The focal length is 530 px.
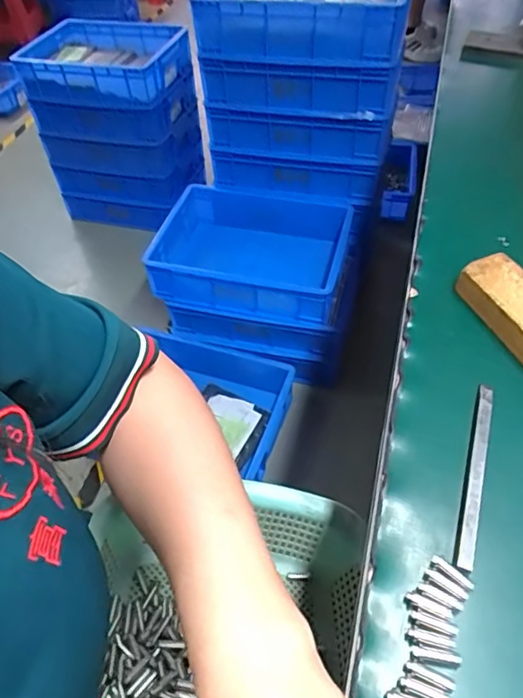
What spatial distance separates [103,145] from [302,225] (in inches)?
25.12

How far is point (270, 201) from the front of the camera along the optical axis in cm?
124.6

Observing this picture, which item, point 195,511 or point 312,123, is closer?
point 195,511

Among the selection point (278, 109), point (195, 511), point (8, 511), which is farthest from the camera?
point (278, 109)

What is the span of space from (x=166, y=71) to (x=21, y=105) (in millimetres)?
1059

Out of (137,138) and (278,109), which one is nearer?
(278,109)

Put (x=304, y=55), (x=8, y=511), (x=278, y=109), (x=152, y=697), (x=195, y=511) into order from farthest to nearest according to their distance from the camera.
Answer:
(x=278, y=109)
(x=304, y=55)
(x=152, y=697)
(x=195, y=511)
(x=8, y=511)

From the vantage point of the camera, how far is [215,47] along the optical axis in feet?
3.340

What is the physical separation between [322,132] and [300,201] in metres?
0.173

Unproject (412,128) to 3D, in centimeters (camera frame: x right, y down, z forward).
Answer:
(51.7, -75.5, 179.4)

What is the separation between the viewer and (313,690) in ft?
0.673

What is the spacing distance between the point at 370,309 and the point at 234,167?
776 mm

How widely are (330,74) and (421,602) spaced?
0.979 m

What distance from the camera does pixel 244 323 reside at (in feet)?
3.822

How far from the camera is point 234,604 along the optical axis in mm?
225

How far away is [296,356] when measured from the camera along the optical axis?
1.190 m

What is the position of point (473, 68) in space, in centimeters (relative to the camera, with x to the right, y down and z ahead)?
(27.9, -37.0, 68.7)

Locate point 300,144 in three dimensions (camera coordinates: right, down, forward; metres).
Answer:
(0.085, -0.448, 1.144)

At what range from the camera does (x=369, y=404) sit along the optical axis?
1.191 meters

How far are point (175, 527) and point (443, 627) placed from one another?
136mm

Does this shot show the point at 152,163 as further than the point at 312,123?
Yes

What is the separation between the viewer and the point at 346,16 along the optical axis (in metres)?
0.925

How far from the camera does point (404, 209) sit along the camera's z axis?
5.074 feet
